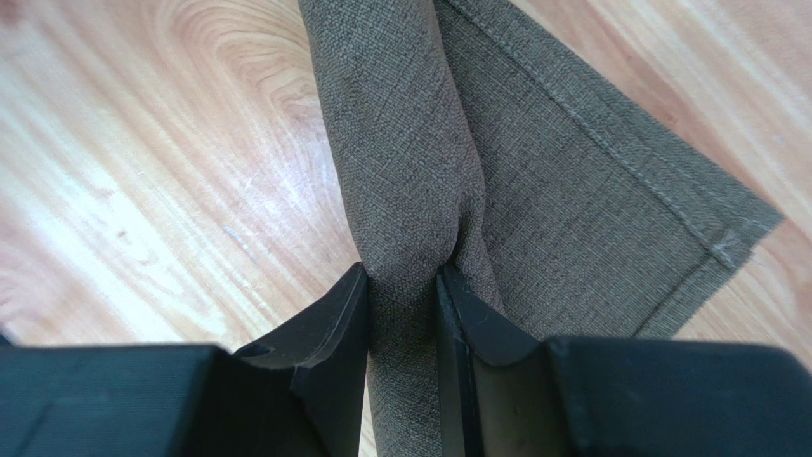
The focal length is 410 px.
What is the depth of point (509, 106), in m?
0.145
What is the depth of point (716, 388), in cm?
3.2
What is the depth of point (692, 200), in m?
0.142
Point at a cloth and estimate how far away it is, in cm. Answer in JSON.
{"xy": [517, 178], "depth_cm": 14.9}
